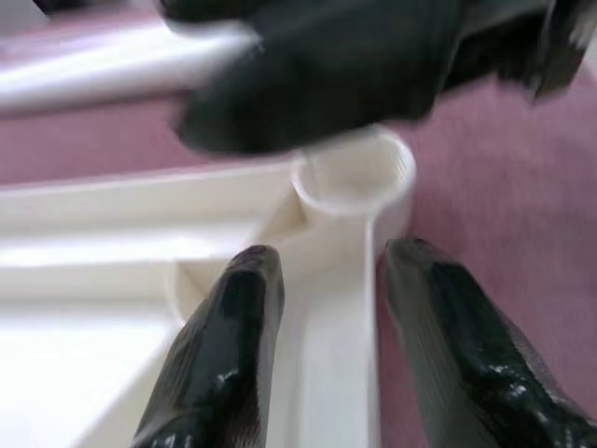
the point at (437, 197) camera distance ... 0.196 m
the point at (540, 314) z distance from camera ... 0.148 m
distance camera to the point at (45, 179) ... 0.302 m
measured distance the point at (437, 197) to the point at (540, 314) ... 0.072 m
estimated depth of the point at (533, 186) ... 0.188 m
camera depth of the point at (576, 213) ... 0.173 m
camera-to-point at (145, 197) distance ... 0.218 m
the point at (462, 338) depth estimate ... 0.061 m
